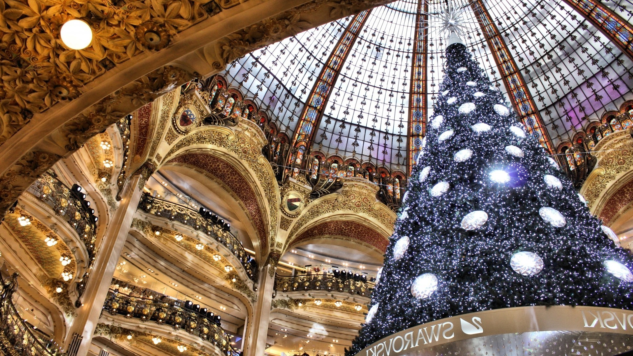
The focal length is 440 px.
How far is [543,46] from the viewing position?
19172 millimetres

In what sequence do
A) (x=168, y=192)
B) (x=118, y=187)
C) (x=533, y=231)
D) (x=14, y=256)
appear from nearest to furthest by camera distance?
(x=533, y=231) < (x=14, y=256) < (x=118, y=187) < (x=168, y=192)

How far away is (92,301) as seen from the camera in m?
11.7

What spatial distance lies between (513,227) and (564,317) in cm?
156

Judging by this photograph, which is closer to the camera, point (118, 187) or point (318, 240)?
point (118, 187)

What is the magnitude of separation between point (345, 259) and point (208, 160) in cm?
942

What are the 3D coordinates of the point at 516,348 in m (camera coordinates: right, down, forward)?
(3.21, 2.75, 7.04)

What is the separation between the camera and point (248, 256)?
733 inches

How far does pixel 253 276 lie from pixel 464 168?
12246mm

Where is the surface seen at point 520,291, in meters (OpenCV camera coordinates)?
(2.83, 1.57, 6.07)

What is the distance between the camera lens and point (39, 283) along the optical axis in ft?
38.5

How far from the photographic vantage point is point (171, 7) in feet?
14.1

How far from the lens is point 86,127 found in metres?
5.24

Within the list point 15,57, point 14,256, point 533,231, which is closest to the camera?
point 15,57

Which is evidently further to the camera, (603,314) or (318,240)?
(318,240)

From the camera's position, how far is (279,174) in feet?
64.8

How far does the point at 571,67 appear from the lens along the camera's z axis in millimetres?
18969

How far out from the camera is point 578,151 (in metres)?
18.7

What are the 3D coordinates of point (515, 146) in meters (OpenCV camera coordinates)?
(3.70, -0.58, 8.13)

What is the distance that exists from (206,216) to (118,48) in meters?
12.9

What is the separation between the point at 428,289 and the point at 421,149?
4025mm

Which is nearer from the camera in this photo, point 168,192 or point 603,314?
point 603,314

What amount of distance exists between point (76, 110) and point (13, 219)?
7145mm
